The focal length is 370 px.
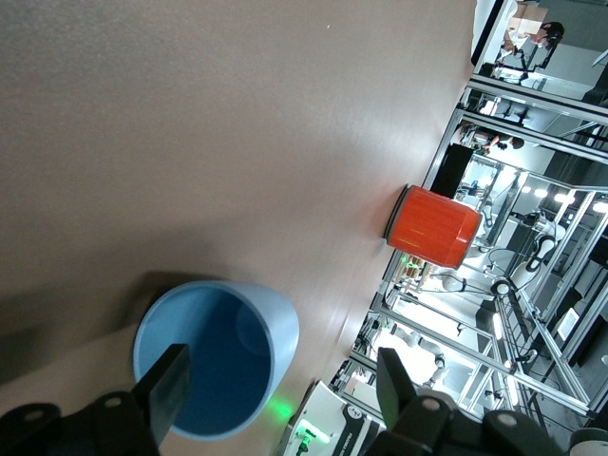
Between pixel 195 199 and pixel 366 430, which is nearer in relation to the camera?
pixel 195 199

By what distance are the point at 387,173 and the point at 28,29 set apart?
0.624 metres

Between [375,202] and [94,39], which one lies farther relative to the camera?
[375,202]

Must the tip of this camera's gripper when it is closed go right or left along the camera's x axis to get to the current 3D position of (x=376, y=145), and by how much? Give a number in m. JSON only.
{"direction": "right", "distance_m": 0.109}

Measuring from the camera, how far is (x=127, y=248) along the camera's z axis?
0.539ft

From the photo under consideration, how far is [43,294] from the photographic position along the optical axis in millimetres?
135

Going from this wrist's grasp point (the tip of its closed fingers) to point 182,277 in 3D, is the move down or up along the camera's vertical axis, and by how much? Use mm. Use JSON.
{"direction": "up", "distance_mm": 35}

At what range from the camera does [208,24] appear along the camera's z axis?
0.507ft

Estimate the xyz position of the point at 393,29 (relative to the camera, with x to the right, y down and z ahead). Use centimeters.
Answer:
(9.1, -21.3, 38.5)

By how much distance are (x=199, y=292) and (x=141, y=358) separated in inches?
1.89

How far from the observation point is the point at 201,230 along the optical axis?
8.35 inches

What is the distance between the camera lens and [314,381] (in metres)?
0.945

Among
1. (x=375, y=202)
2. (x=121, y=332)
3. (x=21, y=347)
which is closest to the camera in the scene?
(x=21, y=347)

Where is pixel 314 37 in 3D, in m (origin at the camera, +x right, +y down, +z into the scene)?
(0.005, -0.128, 0.241)

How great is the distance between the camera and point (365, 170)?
0.518 m

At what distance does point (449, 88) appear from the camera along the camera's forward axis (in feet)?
3.366

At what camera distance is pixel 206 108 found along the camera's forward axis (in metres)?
0.174

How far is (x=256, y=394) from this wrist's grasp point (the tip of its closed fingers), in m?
0.085

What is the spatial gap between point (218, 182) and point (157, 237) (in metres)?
0.048

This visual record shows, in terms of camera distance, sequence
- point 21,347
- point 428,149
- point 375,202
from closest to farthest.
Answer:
point 21,347, point 375,202, point 428,149

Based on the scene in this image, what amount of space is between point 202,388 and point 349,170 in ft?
0.990

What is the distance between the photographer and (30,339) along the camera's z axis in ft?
0.454

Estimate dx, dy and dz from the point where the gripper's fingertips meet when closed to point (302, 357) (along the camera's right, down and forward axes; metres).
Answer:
(0.002, 0.163, 0.495)

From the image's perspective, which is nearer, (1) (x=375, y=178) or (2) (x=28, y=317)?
(2) (x=28, y=317)

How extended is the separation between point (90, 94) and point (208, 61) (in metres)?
0.059

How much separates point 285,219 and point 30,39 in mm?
234

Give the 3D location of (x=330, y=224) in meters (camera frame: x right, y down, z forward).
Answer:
(0.029, -0.009, 0.463)
